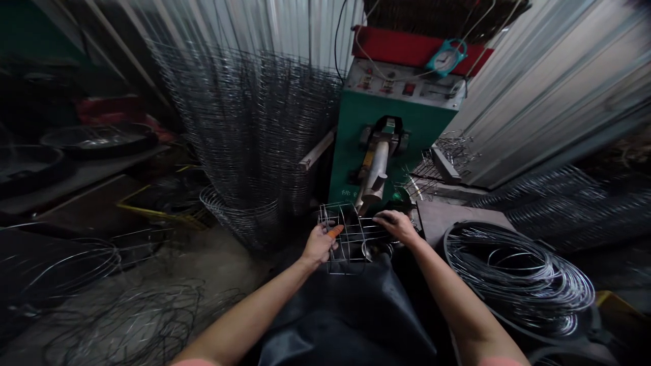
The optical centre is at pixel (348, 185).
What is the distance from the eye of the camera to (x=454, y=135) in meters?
1.06

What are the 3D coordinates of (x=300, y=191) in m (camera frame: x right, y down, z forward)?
(-0.250, 0.041, 0.847)

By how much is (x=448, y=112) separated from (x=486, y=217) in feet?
2.26

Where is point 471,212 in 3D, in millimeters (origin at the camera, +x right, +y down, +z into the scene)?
(613, 175, 799)

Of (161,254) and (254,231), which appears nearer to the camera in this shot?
(254,231)

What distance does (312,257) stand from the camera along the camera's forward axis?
320 mm

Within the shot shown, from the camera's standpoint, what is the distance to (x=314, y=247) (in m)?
0.33

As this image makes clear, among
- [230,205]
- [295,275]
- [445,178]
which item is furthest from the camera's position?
[230,205]

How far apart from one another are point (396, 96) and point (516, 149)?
1.29 m

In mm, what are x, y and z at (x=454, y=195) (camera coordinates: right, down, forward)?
(1068, 125, 1613)

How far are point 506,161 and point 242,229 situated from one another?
1.91 meters

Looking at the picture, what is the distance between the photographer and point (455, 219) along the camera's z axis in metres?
0.77

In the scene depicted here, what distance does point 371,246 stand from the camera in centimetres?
99.8

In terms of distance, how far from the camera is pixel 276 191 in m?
0.78

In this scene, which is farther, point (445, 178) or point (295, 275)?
point (445, 178)

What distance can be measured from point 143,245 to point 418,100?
1.37 meters

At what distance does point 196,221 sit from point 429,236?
124.1cm

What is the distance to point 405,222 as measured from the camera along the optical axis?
36.7 centimetres

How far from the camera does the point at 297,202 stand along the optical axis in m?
0.90

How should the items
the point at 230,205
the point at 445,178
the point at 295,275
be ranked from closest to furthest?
the point at 295,275 < the point at 445,178 < the point at 230,205

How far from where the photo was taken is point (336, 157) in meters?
0.72

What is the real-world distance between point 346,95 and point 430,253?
0.59 m
